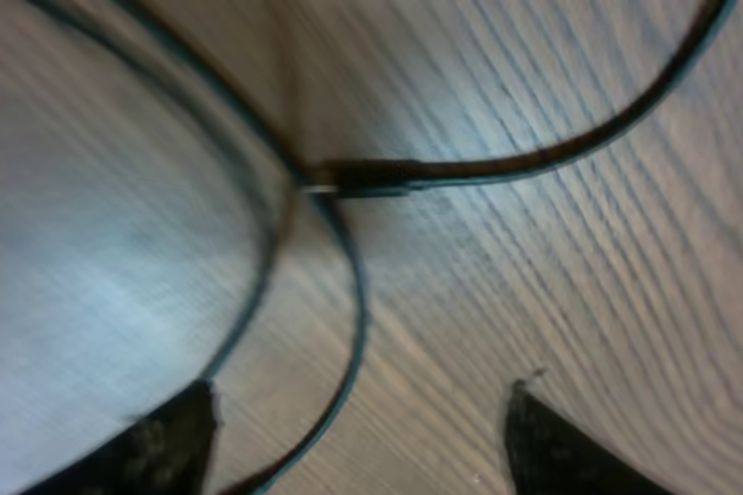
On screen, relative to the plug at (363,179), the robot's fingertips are lower.
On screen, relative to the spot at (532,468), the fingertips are higher.
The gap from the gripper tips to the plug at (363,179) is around 7.2 cm.
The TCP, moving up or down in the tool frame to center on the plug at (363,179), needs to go 3.0 cm up.
